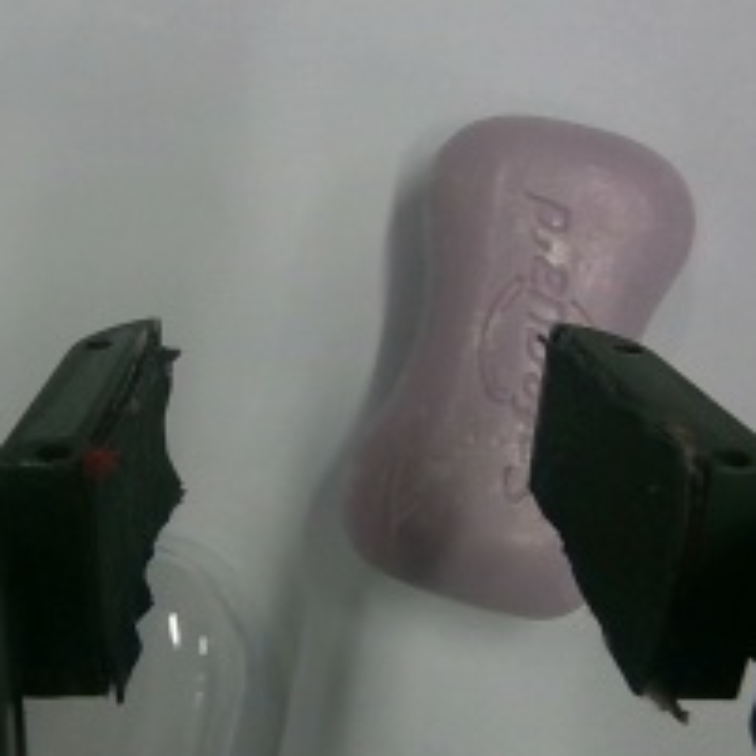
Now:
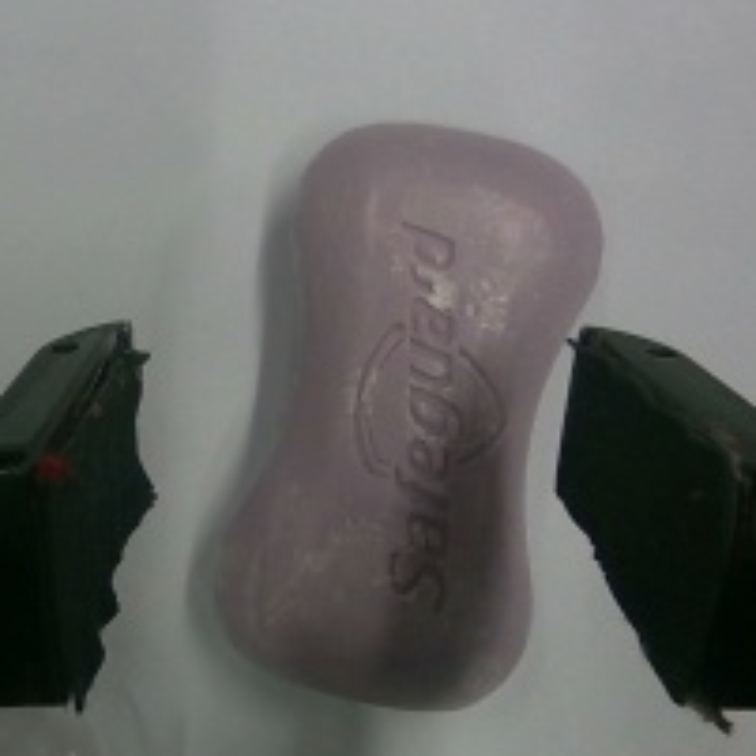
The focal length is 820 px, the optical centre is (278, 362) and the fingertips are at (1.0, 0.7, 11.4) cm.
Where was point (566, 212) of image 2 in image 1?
[665, 193]
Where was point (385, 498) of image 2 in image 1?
[503, 420]
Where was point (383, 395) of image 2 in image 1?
[504, 334]
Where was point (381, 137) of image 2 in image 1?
[508, 125]
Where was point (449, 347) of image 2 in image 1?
[562, 297]
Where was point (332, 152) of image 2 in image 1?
[464, 136]
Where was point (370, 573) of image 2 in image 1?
[487, 483]
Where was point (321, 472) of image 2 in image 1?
[447, 396]
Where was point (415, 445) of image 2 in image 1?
[530, 378]
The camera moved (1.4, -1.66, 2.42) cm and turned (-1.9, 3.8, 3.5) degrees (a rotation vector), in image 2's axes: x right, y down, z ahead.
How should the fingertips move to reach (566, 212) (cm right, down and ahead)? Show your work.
Match in image 1: (665, 193)
Lens distortion: small
Corrected for the turn = (665, 193) rotated by (1.9, -3.8, -3.5) degrees = (592, 148)
Disparity in y = 148 − 212 = -64 px
Pixels from centre = 148 − 362 = -214 px
Depth = (focal length × move down − pixels from centre × move ahead) ÷ disparity = (820 × (-1.66) − (-214) × 2.42) ÷ (-64) = (-1361.2 − (-517.88)) ÷ (-64) = -843.32 ÷ (-64) = 13.2 cm
Right of the camera = (x − centre x) × depth ÷ focal length = (566 − 278) × 13.2 ÷ 820 = 4.6 cm
Down from the camera = (y − centre y) × depth ÷ focal length = (212 − 362) × 13.2 ÷ 820 = -2.4 cm
Offset = (right, down, depth) − fingertips = (4.6, -2.4, 13.2) − (1.0, 0.7, 11.4) = (3.6, -3.1, 1.8) cm
Between the fingers? no
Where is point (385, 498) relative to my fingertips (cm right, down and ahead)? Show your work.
Match in image 1: (503, 420)
Lens distortion: small
Corrected for the turn = (503, 420) rotated by (1.9, -3.8, -3.5) degrees = (447, 380)
Disparity in y = 380 − 498 = -118 px
Pixels from centre = 380 − 362 = 18 px
Depth = (focal length × move down − pixels from centre × move ahead) ÷ disparity = (820 × (-1.66) − 18 × 2.42) ÷ (-118) = (-1361.2 − 43.56) ÷ (-118) = -1404.76 ÷ (-118) = 11.9 cm
Right of the camera = (x − centre x) × depth ÷ focal length = (385 − 278) × 11.9 ÷ 820 = 1.6 cm
Down from the camera = (y − centre y) × depth ÷ focal length = (498 − 362) × 11.9 ÷ 820 = 2.0 cm
Offset = (right, down, depth) − fingertips = (1.6, 2.0, 11.9) − (1.0, 0.7, 11.4) = (0.6, 1.3, 0.5) cm
Between the fingers? maybe
